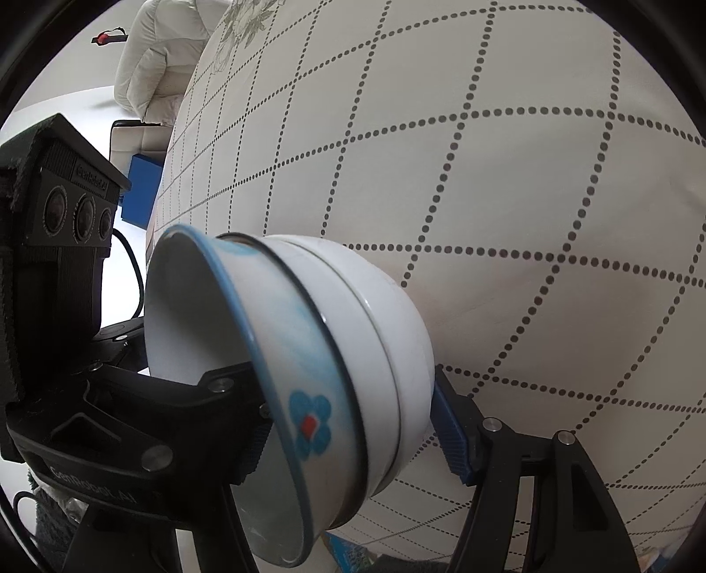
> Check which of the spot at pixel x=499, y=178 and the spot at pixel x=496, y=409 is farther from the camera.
the spot at pixel x=496, y=409
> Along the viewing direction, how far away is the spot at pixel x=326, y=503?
5.7 cm
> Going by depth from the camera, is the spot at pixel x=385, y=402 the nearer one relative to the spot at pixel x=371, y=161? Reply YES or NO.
YES
